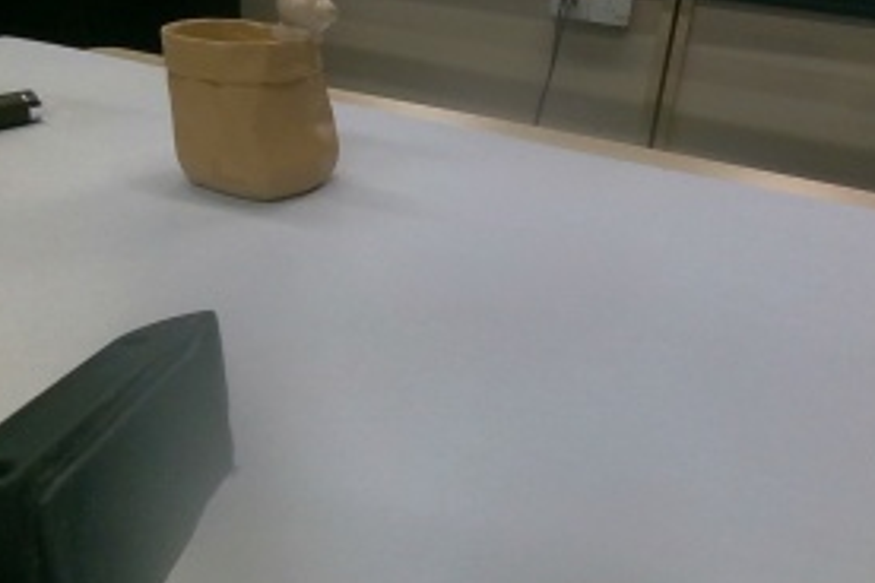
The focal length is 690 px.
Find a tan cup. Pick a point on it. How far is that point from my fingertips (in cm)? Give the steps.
Where the fingertips would meet: at (551, 326), depth ≈ 11.2 cm
Tan cup: at (252, 115), depth ≈ 33.1 cm
Ahead = object depth - fingertip depth = 33.1 - 11.2 = 21.9 cm
Right of the fingertips ≈ -12.7 cm
Down from the fingertips ≈ -8.9 cm
Total distance = sqrt(ahead^2 + right^2 + down^2) = sqrt(21.9^2 + (-12.7)^2 + (-8.9)^2) = 26.8 cm
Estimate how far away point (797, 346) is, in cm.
27.1
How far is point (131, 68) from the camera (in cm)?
55.7
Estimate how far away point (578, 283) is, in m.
0.304
